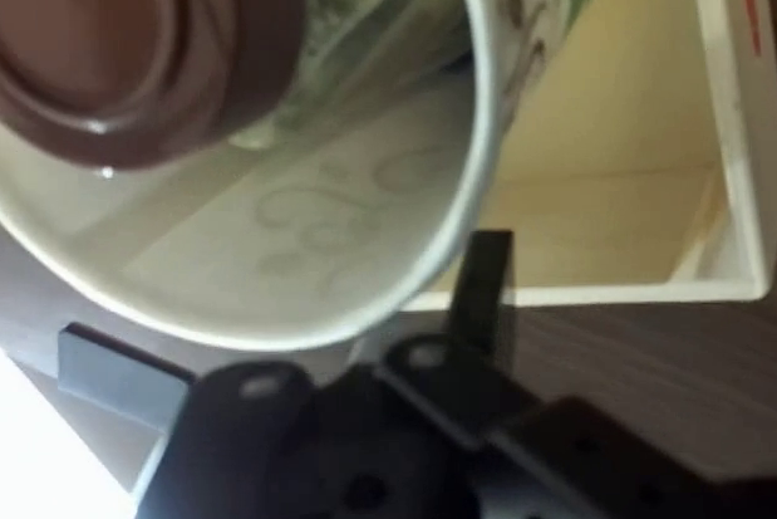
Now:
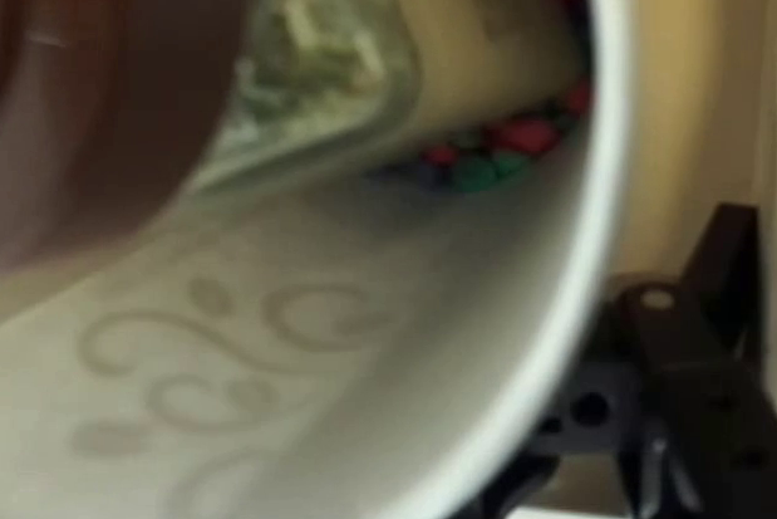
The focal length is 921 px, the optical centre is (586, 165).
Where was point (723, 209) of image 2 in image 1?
moved
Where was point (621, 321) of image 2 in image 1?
on the gripper
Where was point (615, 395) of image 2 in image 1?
on the gripper
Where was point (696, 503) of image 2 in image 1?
on the gripper
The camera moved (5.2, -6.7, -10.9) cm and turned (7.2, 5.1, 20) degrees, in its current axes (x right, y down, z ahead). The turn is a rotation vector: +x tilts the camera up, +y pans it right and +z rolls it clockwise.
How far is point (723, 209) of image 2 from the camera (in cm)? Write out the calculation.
Match in image 1: it moved, so can't triangulate
Depth ≈ 16.0 cm
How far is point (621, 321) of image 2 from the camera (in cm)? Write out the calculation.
Match in image 1: it moves with the camera, so can't triangulate
Depth ≈ 12.4 cm
